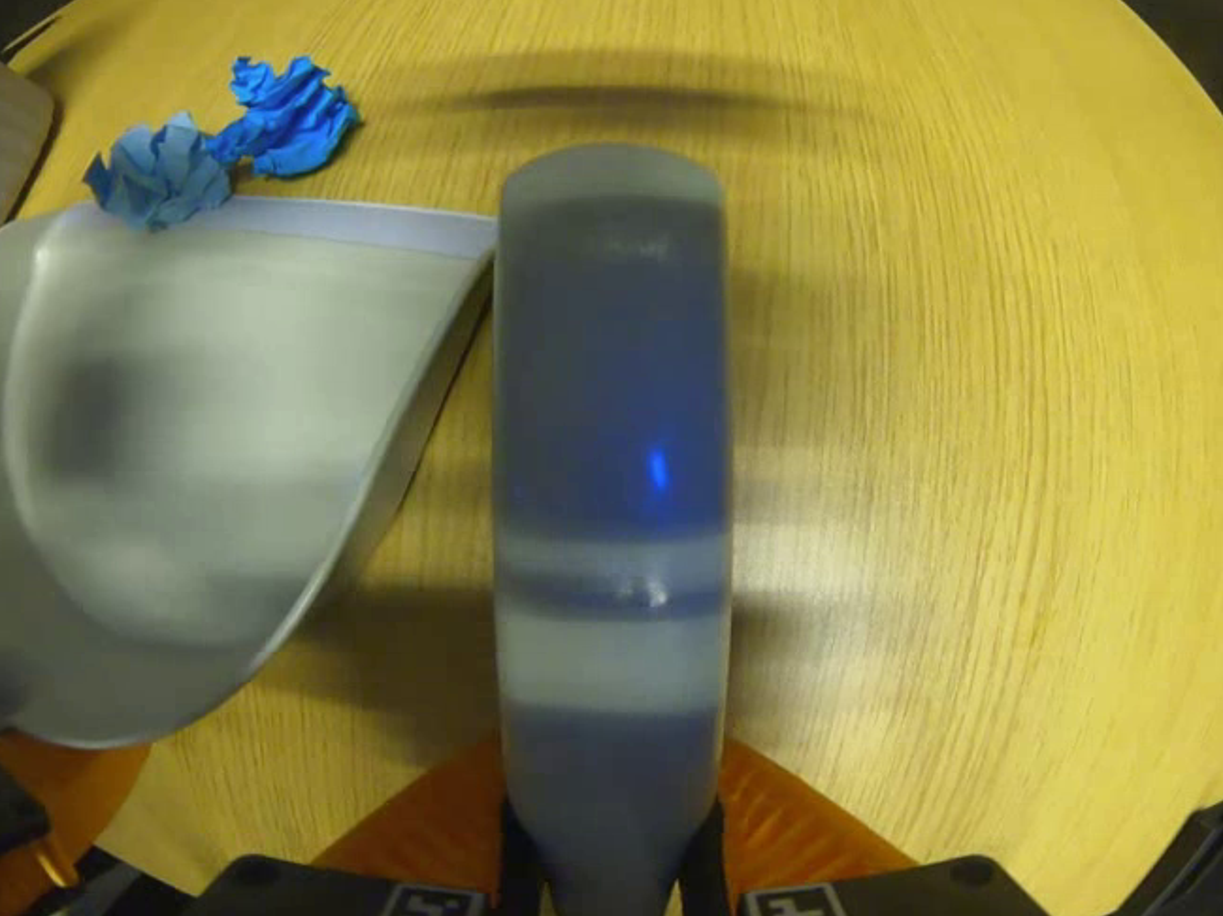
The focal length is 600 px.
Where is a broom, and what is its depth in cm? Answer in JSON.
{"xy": [613, 468], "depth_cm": 7.8}
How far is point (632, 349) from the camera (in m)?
0.08
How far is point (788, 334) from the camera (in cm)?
12.9
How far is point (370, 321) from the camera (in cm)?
12.9
